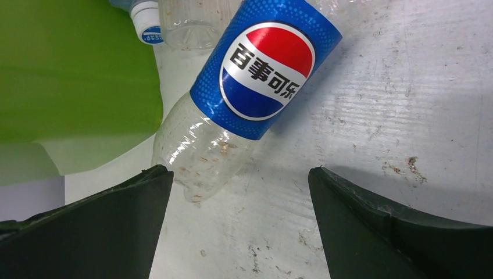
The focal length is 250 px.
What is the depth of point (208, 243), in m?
0.233
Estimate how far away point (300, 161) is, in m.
0.173
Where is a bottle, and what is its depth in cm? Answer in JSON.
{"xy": [281, 37], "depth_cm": 11.8}
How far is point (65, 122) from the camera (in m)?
0.195
